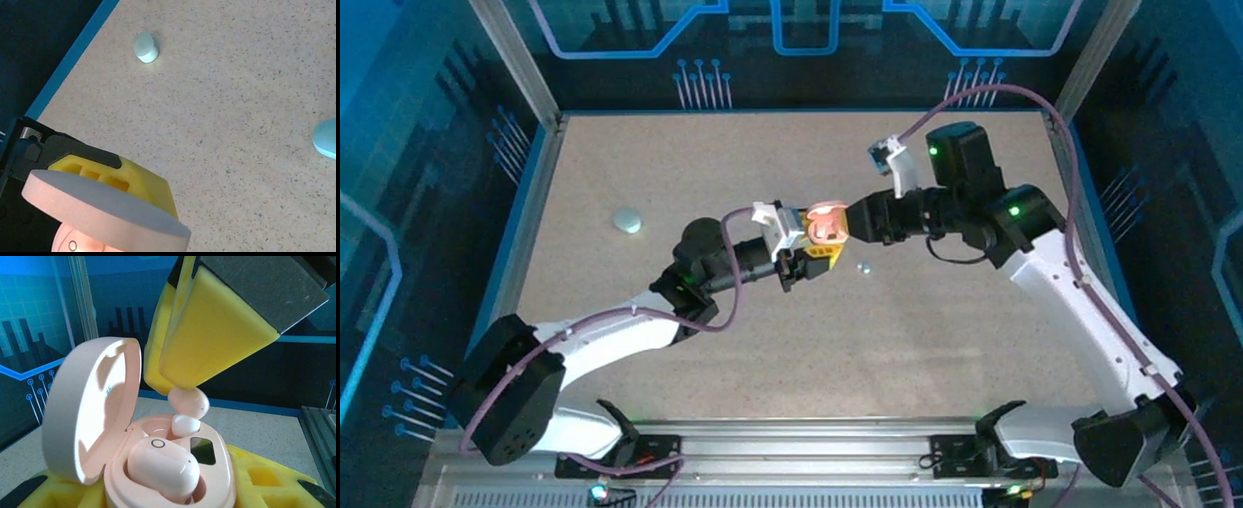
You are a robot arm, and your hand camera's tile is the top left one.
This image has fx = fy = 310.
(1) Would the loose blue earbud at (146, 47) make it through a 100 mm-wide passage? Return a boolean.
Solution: true
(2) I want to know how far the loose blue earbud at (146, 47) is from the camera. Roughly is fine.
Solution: 22 in
